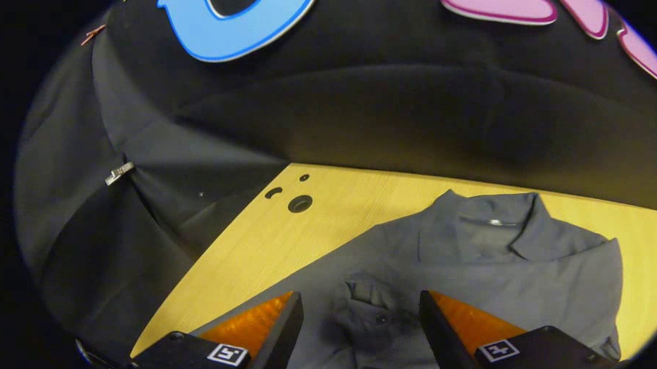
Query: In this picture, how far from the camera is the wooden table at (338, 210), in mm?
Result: It's 443 mm away.
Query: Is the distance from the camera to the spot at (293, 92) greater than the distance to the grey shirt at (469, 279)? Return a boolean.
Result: true
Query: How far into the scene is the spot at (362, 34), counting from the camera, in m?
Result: Maybe 0.216 m.
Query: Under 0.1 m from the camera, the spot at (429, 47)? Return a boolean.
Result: false
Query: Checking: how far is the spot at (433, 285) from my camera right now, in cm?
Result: That's 24.6 cm.
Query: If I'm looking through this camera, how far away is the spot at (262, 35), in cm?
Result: It's roughly 24.8 cm from the lens.
